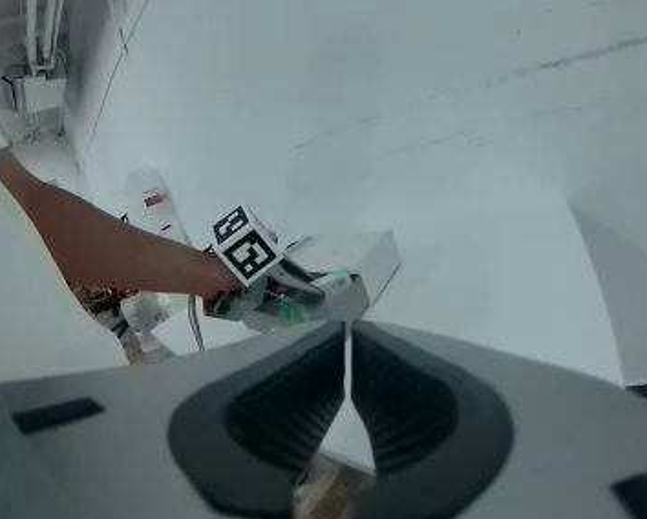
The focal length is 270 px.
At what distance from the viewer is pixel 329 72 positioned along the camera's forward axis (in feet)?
1.995

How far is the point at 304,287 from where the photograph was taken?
0.417m

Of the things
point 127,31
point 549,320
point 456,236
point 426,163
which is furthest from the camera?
point 127,31

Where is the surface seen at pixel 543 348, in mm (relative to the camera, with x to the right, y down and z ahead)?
(232, 109, 253)

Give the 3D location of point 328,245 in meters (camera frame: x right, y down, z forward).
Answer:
(0.009, -0.027, 0.555)

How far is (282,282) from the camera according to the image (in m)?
0.390

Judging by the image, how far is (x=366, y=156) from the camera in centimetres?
68.9

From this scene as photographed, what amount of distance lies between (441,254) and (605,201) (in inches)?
15.59

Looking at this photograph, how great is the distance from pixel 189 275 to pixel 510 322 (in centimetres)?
40.0

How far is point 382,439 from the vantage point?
10.1 cm

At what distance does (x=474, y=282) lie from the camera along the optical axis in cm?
39.8

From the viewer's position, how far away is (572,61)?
309 millimetres

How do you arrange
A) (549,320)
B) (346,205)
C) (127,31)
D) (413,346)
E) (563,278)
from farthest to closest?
1. (127,31)
2. (346,205)
3. (563,278)
4. (549,320)
5. (413,346)

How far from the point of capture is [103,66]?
4.504ft

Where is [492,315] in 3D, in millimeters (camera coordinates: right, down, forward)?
(215, 81, 329)

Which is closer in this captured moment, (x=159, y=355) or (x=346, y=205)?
(x=346, y=205)

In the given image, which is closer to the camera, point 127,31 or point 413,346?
point 413,346

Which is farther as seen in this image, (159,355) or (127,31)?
(159,355)

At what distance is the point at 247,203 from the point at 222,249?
0.786 m

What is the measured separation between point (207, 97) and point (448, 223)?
3.178 ft

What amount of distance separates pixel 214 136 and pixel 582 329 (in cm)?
118.4

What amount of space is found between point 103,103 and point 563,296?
2.662m

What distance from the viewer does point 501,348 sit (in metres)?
0.282
